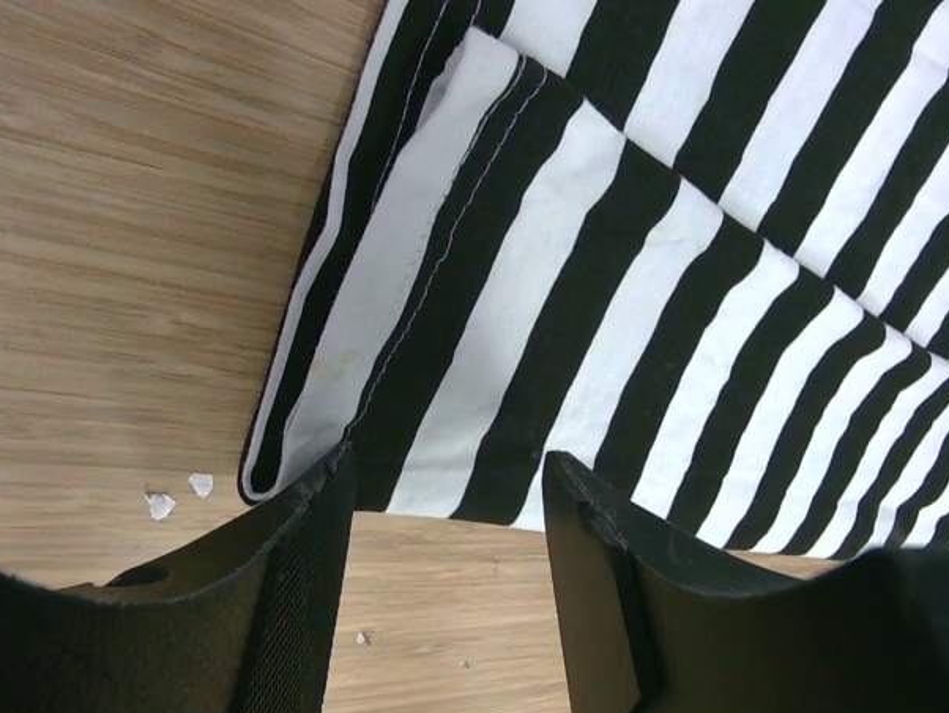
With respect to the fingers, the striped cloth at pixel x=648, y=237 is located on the right.
